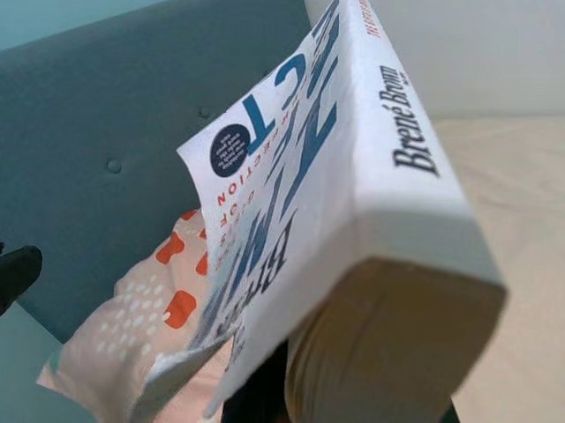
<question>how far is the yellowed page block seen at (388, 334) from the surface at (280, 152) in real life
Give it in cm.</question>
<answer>Looks like 10.5 cm.</answer>
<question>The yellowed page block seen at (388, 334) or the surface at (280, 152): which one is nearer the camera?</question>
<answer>The yellowed page block seen at (388, 334) is closer.</answer>
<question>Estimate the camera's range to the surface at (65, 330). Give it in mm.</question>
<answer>I'd estimate 580 mm.</answer>
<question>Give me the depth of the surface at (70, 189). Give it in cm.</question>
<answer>Its depth is about 56.6 cm.</answer>
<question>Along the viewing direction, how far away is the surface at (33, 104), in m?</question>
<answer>Approximately 0.520 m.</answer>
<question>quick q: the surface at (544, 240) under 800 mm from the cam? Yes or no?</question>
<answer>yes</answer>
